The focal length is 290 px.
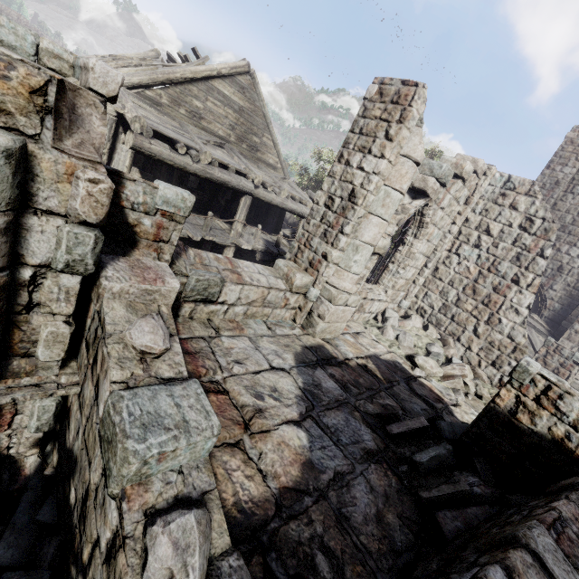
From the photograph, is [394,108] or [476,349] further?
[476,349]

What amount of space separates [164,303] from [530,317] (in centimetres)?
1913

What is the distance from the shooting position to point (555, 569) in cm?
198

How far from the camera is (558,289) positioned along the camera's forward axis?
15281 millimetres

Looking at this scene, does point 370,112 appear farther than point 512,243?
No

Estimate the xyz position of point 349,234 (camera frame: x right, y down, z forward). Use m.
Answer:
(1.30, -1.18, 6.25)

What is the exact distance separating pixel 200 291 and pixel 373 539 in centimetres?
399

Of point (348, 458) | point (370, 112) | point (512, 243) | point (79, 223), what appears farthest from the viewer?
point (512, 243)

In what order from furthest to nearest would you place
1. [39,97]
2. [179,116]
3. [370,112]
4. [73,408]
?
1. [179,116]
2. [370,112]
3. [73,408]
4. [39,97]

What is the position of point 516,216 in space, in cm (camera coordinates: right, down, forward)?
(684, -220, 873)

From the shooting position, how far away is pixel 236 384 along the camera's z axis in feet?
13.6

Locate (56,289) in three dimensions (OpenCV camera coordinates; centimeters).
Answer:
(-214, 0, 266)

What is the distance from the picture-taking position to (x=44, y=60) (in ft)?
10.1

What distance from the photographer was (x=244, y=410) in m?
3.81

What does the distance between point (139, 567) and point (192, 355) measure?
2633mm

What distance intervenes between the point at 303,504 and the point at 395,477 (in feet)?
5.34

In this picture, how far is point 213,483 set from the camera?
2.40 m

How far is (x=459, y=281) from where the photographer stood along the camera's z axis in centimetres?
963

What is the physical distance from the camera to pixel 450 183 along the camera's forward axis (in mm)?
8266

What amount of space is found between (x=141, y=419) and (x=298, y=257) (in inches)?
210

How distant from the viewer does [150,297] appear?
3.19m

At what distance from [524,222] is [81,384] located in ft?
36.4

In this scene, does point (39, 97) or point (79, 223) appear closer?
point (39, 97)
